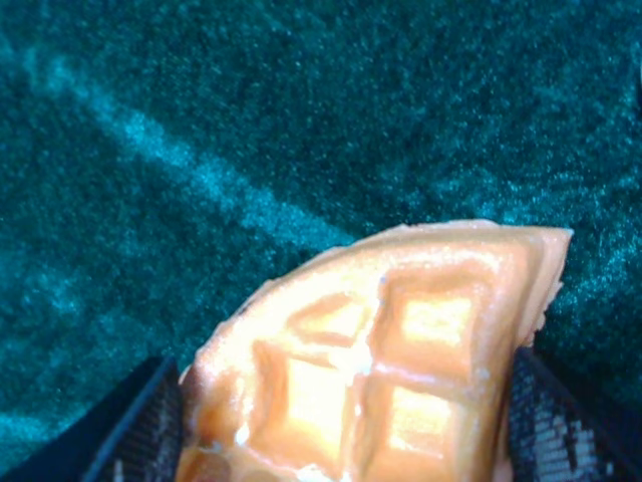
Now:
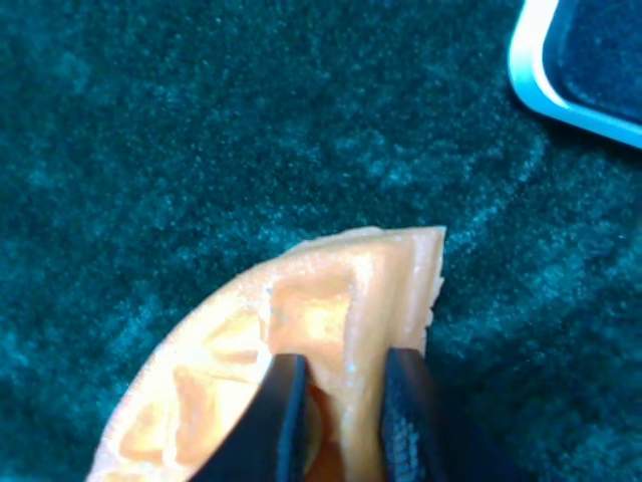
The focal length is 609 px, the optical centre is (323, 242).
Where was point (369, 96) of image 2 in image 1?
[473, 130]
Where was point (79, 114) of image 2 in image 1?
[155, 179]
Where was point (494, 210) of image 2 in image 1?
[632, 249]
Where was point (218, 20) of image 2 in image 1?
[297, 64]
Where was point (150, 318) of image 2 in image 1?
hidden
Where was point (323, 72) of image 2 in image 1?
[418, 108]
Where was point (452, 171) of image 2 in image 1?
[579, 207]
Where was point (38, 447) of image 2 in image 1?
out of view
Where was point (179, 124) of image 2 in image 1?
[261, 179]
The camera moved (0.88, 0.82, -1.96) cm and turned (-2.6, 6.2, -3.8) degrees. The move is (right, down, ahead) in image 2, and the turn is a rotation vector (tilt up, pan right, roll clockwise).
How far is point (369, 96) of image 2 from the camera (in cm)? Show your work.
Same point in image 1: (473, 130)
Lens distortion: small
With the camera's turn undone = (473, 130) rotated by (2.6, -6.2, 3.8) degrees = (414, 112)
Shift in x = 414 - 369 = 45 px
Pixels from centre = 414 - 323 = 91 px
Depth = (focal length * move right - pixels from centre * move ahead) / shift = (609 * 0.88 - 91 * (-1.96)) / 45 = (535.92 - (-178.36)) / 45 = 714.28 / 45 = 15.9 cm
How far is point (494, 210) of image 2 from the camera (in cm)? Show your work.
Same point in image 1: (632, 249)
Lens distortion: small
With the camera's turn undone = (632, 249) rotated by (2.6, -6.2, 3.8) degrees = (553, 239)
Shift in x = 553 - 494 = 59 px
Pixels from centre = 553 - 323 = 230 px
Depth = (focal length * move right - pixels from centre * move ahead) / shift = (609 * 0.88 - 230 * (-1.96)) / 59 = (535.92 - (-450.8)) / 59 = 986.72 / 59 = 16.7 cm
